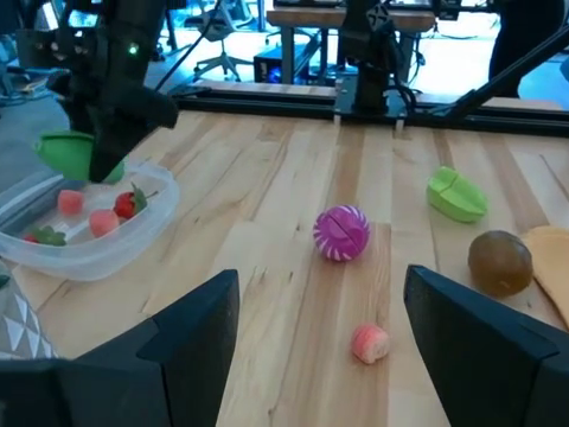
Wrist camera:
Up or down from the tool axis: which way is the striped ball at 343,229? Down
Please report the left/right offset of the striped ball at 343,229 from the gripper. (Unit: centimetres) Right: 4.5 centimetres
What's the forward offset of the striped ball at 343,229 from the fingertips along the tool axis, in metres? 0.245 metres
